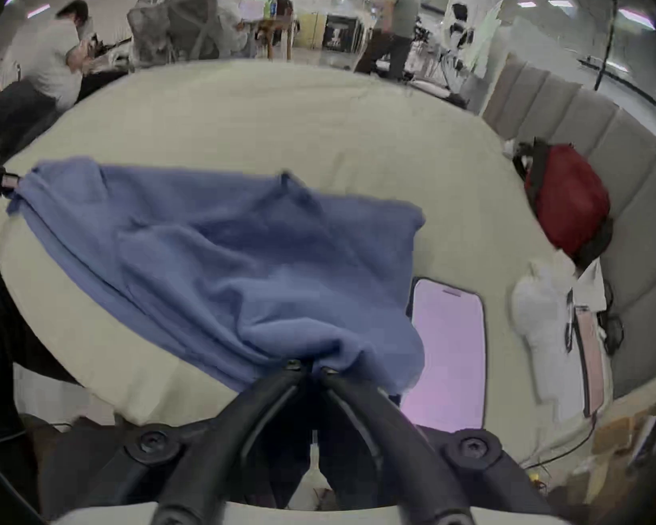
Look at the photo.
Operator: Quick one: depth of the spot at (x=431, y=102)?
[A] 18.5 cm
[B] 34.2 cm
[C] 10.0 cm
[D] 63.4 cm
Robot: [D] 63.4 cm
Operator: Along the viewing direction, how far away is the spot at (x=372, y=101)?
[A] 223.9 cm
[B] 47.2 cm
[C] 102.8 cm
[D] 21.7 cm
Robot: [B] 47.2 cm
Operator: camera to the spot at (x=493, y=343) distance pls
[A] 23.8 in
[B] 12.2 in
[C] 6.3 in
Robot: [C] 6.3 in
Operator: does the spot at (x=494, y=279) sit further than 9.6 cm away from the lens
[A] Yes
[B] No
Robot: [A] Yes
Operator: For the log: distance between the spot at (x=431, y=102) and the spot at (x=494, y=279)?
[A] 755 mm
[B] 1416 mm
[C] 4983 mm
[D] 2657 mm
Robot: [A] 755 mm
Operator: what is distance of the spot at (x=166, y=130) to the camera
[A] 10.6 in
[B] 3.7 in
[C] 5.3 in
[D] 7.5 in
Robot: [A] 10.6 in
